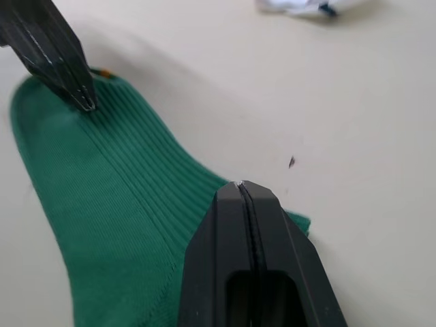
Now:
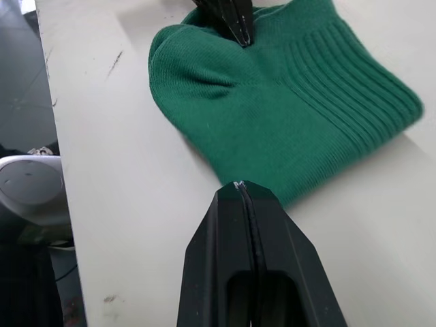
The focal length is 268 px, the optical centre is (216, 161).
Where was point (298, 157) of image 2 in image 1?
hidden
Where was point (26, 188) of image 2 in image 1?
out of view
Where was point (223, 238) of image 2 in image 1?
on the gripper
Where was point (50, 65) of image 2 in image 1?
out of view
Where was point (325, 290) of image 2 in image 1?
on the gripper
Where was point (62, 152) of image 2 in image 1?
out of view
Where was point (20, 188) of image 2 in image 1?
out of view
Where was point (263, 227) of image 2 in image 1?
on the gripper
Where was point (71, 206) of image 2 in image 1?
out of view
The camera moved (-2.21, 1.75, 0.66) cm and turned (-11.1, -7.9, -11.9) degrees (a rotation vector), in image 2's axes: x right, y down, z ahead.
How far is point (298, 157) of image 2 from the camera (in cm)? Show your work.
Match in image 1: hidden, so can't triangulate
Depth ~ 11.5 cm
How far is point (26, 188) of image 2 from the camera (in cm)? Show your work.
Match in image 1: out of view, so can't triangulate
Depth ~ 26.1 cm
